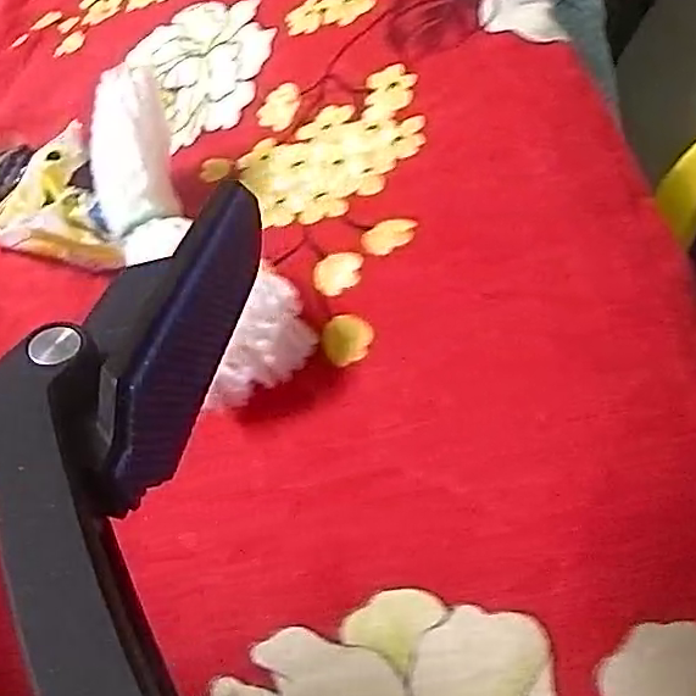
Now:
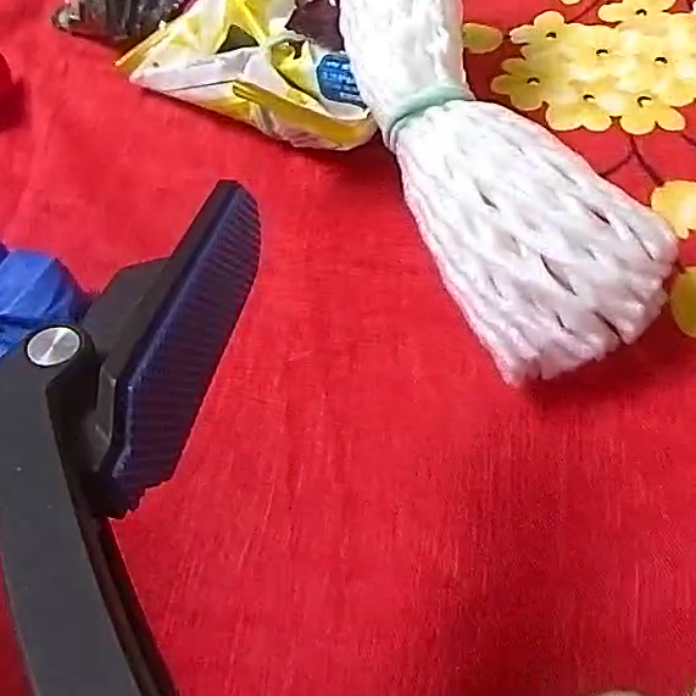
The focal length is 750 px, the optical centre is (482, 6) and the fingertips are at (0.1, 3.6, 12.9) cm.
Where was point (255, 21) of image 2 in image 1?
[54, 184]
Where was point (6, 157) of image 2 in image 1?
out of view
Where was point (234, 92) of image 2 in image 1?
[41, 239]
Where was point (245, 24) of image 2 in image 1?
[49, 188]
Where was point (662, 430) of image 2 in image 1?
[321, 436]
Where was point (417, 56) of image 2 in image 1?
[131, 193]
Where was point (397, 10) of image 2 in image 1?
[116, 163]
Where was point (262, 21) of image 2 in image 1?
[60, 183]
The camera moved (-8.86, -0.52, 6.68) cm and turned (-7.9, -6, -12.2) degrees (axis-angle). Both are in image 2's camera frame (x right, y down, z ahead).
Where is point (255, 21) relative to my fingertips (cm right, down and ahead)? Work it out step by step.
Match in image 1: (54, 184)
Lens distortion: too large to triangulate
Depth: about 23.3 cm
Right of the camera: about -7.3 cm
Down from the camera: about 0.5 cm
Offset = (right, down, depth) - fingertips = (-7.3, 0.5, 23.3) - (0.1, 3.6, 12.9) = (-7.4, -3.1, 10.4) cm
Between the fingers? no
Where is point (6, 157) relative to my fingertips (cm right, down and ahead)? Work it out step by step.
Match in image 1: out of view, so can't triangulate
Depth: about 24.9 cm
Right of the camera: about -18.8 cm
Down from the camera: about 6.0 cm
Offset = (right, down, depth) - fingertips = (-18.8, 6.0, 24.9) - (0.1, 3.6, 12.9) = (-18.9, 2.4, 12.0) cm
Between the fingers? no
